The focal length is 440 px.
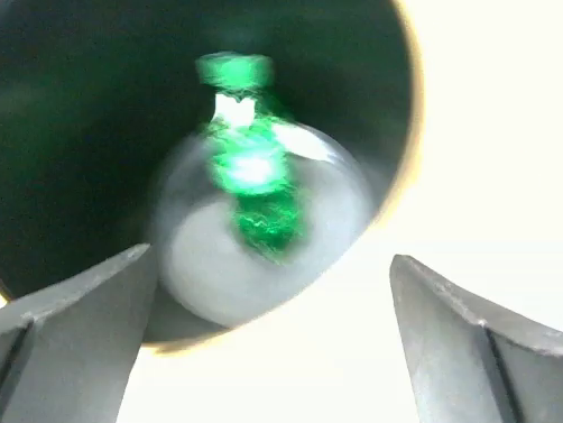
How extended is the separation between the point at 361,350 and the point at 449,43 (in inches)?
13.19

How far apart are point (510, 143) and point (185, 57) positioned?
12.68 inches

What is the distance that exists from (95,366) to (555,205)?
424 mm

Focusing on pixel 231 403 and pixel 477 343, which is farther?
pixel 231 403

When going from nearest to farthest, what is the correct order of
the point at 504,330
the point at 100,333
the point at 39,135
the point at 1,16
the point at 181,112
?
the point at 504,330 → the point at 100,333 → the point at 1,16 → the point at 39,135 → the point at 181,112

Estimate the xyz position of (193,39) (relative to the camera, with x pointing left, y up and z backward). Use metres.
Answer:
(0.063, 0.123, -0.315)

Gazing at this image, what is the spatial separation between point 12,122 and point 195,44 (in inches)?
5.24

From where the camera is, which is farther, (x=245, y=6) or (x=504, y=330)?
(x=245, y=6)

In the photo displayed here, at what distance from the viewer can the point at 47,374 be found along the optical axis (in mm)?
85

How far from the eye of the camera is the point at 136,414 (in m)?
0.393

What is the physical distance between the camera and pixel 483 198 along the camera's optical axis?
16.49 inches

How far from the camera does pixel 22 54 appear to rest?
0.249m

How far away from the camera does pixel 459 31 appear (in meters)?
0.473

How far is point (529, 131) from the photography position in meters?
0.434

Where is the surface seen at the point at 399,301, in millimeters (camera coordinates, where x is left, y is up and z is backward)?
(-37, -28, -136)

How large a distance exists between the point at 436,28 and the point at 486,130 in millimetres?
128

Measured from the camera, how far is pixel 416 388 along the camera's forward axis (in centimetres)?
11.9

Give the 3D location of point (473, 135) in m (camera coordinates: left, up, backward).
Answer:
(-0.195, 0.077, -0.441)

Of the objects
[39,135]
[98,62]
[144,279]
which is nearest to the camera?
[144,279]

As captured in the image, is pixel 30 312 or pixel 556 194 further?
pixel 556 194

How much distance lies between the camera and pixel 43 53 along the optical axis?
0.259 meters

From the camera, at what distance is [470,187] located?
42.5 cm

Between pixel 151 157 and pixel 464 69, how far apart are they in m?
0.334
